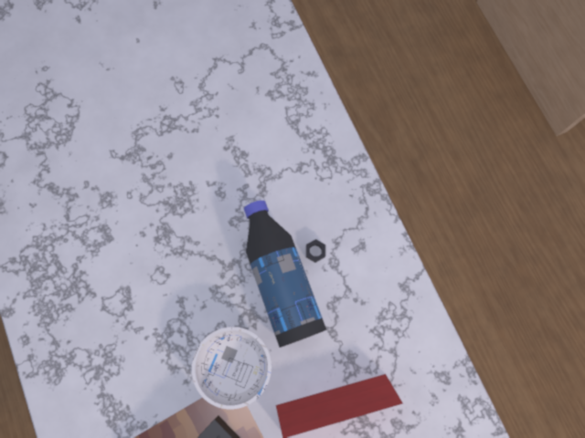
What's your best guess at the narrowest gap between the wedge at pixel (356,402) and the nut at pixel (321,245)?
Approx. 15.8 cm.
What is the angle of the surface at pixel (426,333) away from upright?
Approx. 90 deg.
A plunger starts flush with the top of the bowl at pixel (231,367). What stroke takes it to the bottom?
Approx. 3.4 cm.
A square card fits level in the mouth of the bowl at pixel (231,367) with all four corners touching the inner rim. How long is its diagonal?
Approx. 8.5 cm.
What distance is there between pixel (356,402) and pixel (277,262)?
Approx. 18.9 cm.
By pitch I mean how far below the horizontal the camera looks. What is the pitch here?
Approx. 75 deg.
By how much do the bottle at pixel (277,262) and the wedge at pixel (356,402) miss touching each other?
Approx. 6.6 cm.
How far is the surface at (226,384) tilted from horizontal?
Approx. 0 deg.
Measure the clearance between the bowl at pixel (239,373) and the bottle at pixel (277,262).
Approx. 1.4 cm.
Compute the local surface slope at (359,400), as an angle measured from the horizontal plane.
Approx. 58 deg.
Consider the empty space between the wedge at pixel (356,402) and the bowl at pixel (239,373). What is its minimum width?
Approx. 3.2 cm.
